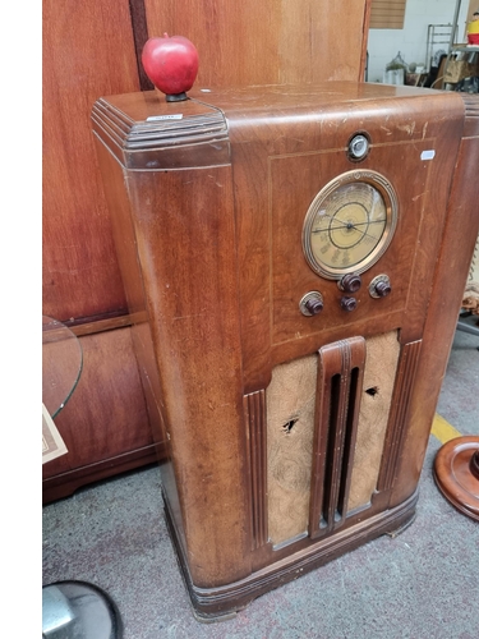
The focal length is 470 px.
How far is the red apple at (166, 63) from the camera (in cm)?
76.2
